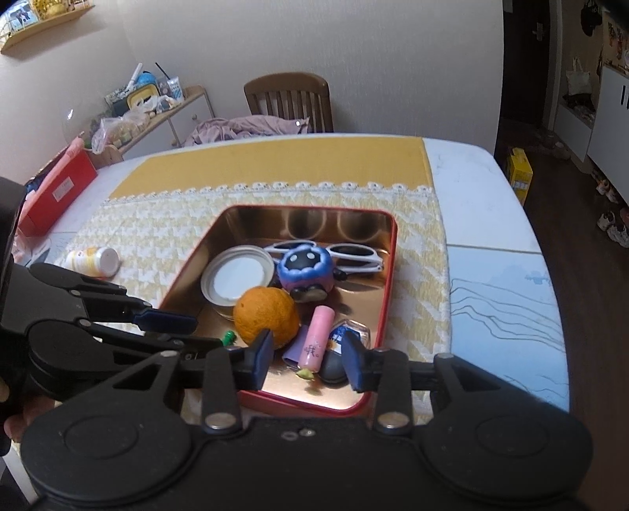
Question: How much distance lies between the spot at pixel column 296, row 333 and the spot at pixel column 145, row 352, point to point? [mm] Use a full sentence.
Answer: As the crow flies, the spot at pixel column 296, row 333 to the spot at pixel column 145, row 352 is 120 mm.

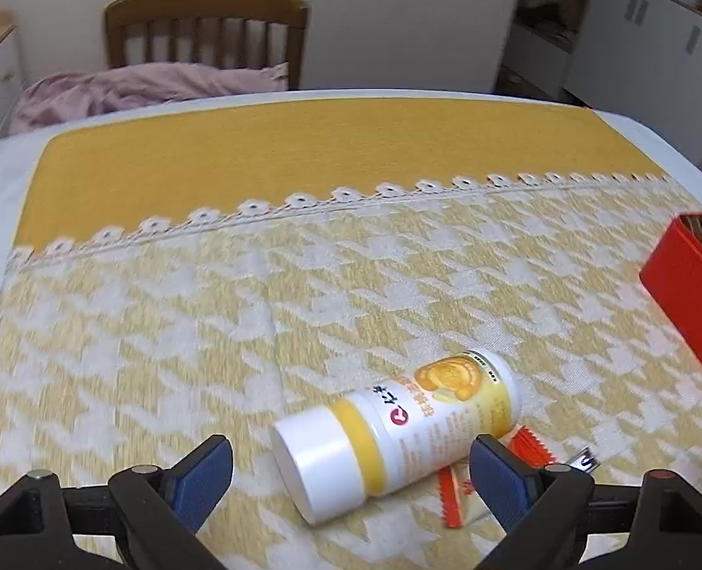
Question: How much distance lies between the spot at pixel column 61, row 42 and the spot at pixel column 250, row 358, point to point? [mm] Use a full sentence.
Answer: As the crow flies, the spot at pixel column 61, row 42 to the spot at pixel column 250, row 358 is 1007 mm.

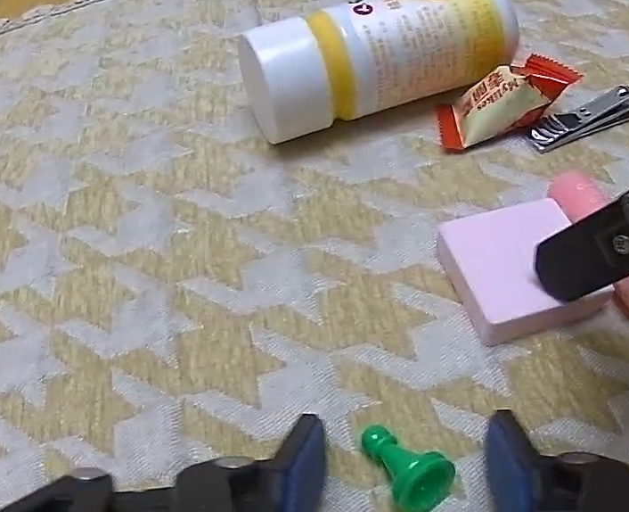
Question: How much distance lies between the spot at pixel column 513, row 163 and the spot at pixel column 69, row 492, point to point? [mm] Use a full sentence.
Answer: As the crow flies, the spot at pixel column 513, row 163 to the spot at pixel column 69, row 492 is 197 mm.

